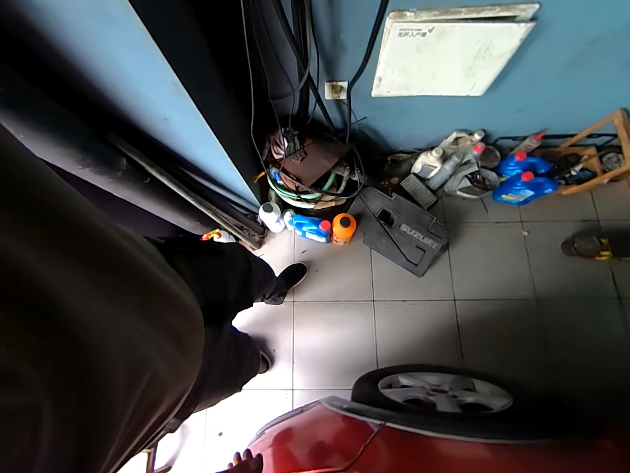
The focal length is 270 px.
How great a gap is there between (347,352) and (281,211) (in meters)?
0.77

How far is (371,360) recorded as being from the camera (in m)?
1.30

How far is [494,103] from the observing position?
3.517ft

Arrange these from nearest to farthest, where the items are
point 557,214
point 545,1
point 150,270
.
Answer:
point 150,270 → point 545,1 → point 557,214

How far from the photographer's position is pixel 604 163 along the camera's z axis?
4.353 ft

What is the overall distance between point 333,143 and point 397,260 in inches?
24.80

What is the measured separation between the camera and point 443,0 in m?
0.81

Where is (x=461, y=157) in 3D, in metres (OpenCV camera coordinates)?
(0.669, -0.363, 1.222)

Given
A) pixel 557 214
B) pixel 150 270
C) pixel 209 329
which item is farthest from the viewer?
pixel 557 214

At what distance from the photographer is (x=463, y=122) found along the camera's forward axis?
1191mm

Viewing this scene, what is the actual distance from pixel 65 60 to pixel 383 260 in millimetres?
1241

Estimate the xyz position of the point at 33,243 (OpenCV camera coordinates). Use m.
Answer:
(-0.195, 0.005, 0.185)

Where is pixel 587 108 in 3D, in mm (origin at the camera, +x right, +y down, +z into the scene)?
(1067, -501, 1047)

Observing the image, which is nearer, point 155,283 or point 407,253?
point 155,283

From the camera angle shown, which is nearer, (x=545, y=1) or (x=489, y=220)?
(x=545, y=1)

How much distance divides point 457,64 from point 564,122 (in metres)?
0.66

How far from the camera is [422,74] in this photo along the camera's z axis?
3.067 ft

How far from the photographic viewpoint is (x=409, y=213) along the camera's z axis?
1.28 metres

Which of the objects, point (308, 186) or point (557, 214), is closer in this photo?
point (308, 186)

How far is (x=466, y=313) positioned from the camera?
4.269 ft

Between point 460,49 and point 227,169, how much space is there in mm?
858

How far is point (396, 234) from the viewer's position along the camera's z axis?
131.1 centimetres

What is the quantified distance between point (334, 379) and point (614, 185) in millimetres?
1689
